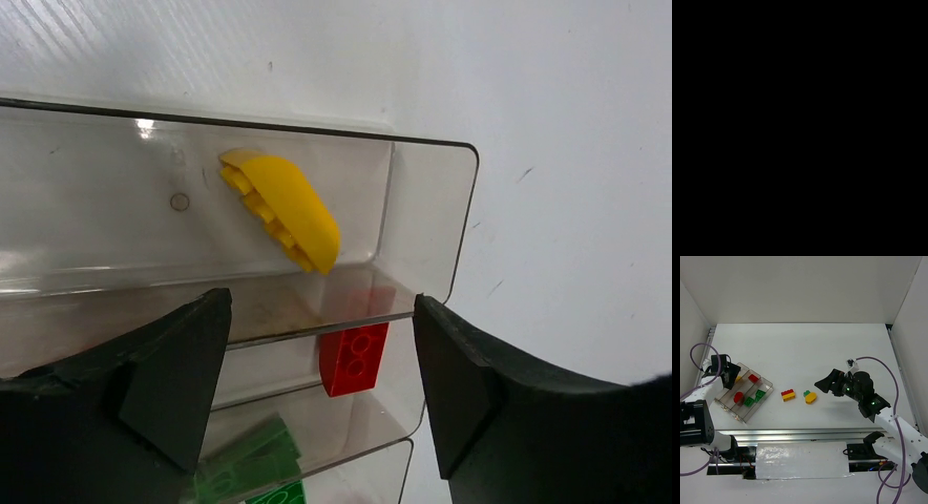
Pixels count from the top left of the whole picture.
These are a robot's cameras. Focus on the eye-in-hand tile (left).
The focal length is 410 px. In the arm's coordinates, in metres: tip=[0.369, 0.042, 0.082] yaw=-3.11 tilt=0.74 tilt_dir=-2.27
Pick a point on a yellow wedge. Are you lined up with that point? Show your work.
Yellow wedge: pixel (282, 208)
Going straight down, the gripper lands at: (252, 246)
Gap right in the image ≈ 0.003 m
Gap up in the image ≈ 0.027 m
Image right, in the arm's axes = (cos(yaw), sin(yaw)) = (cos(-3.11), sin(-3.11)) = (-1.000, -0.032)
Image up, in the arm's axes = (-sin(yaw), cos(yaw)) = (0.032, -1.000)
Move = gap right × image right + gap up × image up = 0.003 × (-1.000, -0.032) + 0.027 × (0.032, -1.000) = (-0.002, -0.027) m
Target = tip + move = (0.369, 0.042) + (-0.002, -0.027) = (0.367, 0.015) m
Length of the move = √((-0.002)² + (-0.027)²) = 0.027 m
Lined up (within 0.02 m)? 0.027 ≥ 0.02, so no
